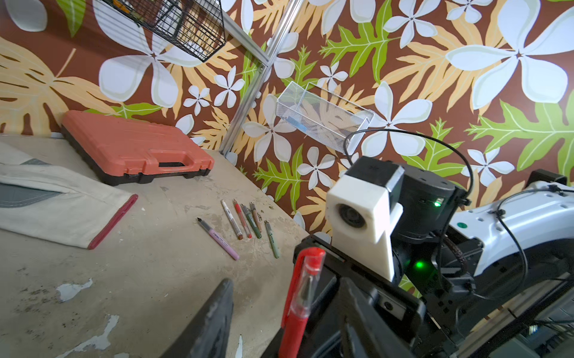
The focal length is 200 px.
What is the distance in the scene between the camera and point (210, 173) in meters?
0.64

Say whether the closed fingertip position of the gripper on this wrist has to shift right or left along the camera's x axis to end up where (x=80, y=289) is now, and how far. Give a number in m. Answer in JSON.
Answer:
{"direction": "left", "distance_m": 0.243}

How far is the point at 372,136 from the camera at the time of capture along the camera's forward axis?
648mm

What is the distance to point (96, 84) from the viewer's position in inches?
17.17

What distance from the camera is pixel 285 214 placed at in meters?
0.70

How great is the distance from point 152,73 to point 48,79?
18.7 centimetres

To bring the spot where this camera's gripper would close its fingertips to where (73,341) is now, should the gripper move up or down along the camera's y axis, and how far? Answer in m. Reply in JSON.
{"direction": "down", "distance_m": 0.106}

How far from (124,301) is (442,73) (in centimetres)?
82.6

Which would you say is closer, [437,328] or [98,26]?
[437,328]

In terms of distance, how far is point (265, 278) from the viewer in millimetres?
413

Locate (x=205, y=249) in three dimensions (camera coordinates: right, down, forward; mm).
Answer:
(-155, 131, 388)

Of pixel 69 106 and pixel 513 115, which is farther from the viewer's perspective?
pixel 513 115

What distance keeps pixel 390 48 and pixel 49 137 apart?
88.9cm

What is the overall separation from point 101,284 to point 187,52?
0.40 metres

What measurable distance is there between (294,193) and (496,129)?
1.969ft

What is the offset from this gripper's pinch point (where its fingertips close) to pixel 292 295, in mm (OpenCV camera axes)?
(3, 9, 12)

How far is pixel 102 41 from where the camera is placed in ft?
1.33

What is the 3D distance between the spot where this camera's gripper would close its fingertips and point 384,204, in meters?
0.07

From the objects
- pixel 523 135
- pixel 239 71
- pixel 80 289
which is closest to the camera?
pixel 80 289

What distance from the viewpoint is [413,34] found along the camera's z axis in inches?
23.10

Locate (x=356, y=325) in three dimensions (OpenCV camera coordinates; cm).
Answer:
(2.7, 5.3, 7.5)

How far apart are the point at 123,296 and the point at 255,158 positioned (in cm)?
63.8

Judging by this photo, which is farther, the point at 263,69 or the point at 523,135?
the point at 263,69

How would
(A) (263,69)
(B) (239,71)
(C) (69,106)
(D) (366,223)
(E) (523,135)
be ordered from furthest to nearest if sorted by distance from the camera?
(A) (263,69) > (B) (239,71) > (E) (523,135) > (C) (69,106) > (D) (366,223)

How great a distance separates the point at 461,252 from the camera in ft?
0.75

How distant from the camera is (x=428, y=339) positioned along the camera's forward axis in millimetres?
326

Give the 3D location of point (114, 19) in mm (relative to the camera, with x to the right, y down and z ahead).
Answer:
(-341, -295, 401)
